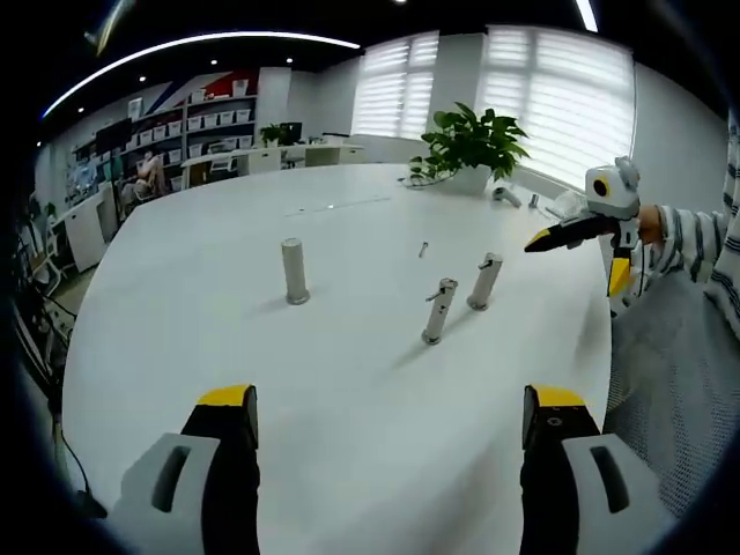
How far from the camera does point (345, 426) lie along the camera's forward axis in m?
0.142

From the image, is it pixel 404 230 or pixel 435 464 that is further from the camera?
pixel 404 230

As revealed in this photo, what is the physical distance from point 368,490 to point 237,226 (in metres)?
0.447

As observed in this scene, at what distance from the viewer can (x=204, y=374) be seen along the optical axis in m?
0.148

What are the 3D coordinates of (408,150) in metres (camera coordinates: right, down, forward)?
(0.299, -1.754, 2.934)

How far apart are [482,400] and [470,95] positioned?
9.746 feet

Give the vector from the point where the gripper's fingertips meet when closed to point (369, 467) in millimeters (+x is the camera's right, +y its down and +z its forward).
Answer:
(-14, 56, 4)

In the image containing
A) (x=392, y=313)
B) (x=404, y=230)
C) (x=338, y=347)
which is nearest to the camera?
(x=338, y=347)

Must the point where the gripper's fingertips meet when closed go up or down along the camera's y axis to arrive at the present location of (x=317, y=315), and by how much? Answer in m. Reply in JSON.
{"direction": "up", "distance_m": 0.026}

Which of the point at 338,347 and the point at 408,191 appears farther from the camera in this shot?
the point at 408,191

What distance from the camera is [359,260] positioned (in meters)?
0.325

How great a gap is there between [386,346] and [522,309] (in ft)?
0.611

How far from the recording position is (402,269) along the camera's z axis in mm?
318

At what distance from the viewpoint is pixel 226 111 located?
292.7cm

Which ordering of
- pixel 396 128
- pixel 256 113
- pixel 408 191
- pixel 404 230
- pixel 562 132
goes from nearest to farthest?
pixel 404 230, pixel 408 191, pixel 562 132, pixel 396 128, pixel 256 113

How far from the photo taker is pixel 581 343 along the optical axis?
22.7 centimetres

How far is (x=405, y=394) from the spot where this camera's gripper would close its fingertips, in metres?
0.060

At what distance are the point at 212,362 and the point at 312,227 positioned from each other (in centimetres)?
29.5

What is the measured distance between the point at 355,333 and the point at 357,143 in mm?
4091

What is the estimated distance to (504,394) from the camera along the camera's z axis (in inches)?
6.79

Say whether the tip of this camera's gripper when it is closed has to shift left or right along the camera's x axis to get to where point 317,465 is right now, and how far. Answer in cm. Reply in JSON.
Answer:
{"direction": "left", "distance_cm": 4.6}

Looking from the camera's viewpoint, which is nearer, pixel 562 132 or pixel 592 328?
pixel 592 328

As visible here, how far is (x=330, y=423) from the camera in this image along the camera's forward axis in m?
0.142

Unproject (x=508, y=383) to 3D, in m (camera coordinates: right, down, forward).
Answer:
(0.107, 0.089, 0.182)

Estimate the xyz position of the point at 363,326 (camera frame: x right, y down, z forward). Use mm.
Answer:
(-21, 41, 225)

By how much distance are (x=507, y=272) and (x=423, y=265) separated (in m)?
0.140

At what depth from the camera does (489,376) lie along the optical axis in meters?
0.189
